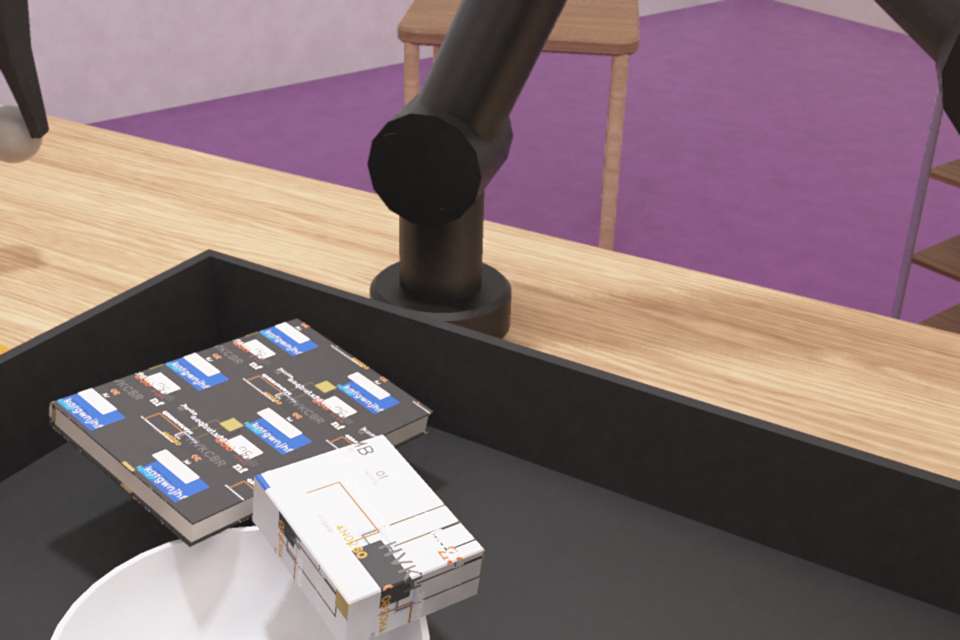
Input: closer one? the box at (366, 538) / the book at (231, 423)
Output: The box
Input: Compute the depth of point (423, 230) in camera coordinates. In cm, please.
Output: 83.2 cm
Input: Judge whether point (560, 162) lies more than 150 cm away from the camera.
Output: Yep
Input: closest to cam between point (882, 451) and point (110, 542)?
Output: Point (110, 542)
